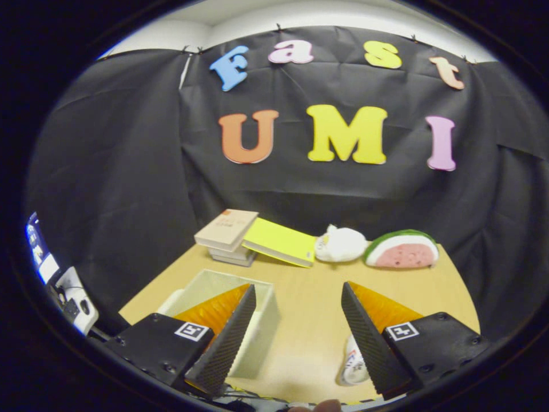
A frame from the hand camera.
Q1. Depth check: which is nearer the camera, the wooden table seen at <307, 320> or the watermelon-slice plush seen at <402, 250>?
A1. The wooden table

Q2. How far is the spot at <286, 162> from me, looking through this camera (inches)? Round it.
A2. Approximately 31 in

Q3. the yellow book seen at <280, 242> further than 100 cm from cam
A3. No

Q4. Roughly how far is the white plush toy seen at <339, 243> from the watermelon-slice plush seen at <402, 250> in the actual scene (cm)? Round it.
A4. Approximately 23 cm

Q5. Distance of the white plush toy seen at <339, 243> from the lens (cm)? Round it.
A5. Approximately 58 cm

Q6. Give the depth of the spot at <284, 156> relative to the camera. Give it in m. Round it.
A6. Approximately 0.78 m

